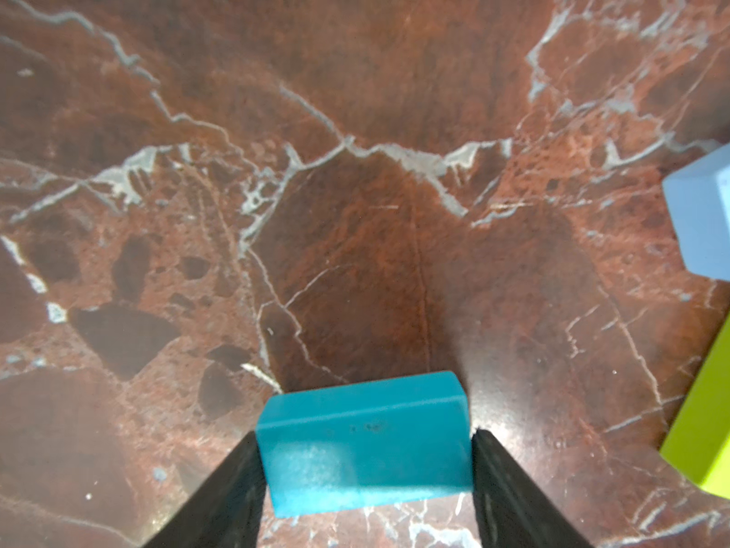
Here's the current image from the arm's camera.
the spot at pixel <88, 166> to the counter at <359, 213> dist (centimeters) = 8
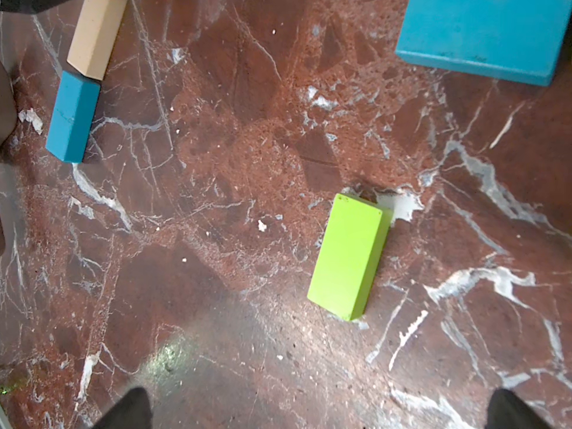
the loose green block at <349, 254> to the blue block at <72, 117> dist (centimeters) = 24
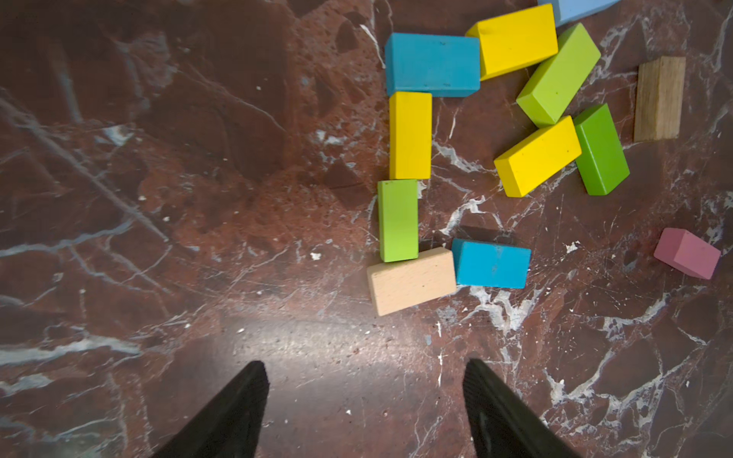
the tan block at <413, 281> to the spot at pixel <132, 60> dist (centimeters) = 20
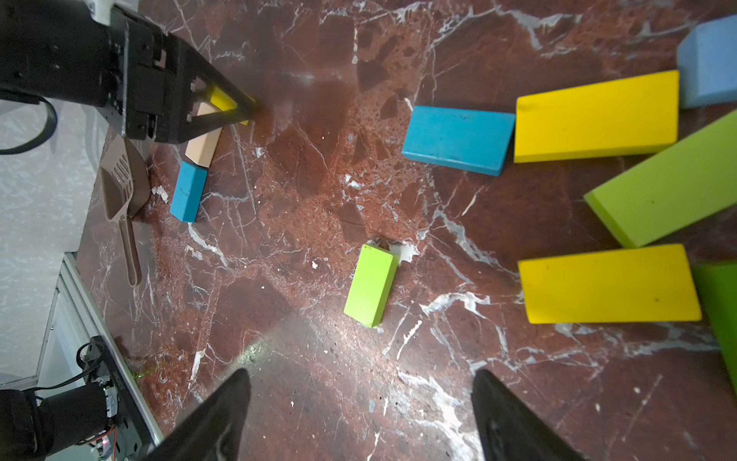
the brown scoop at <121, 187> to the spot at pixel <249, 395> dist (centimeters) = 43
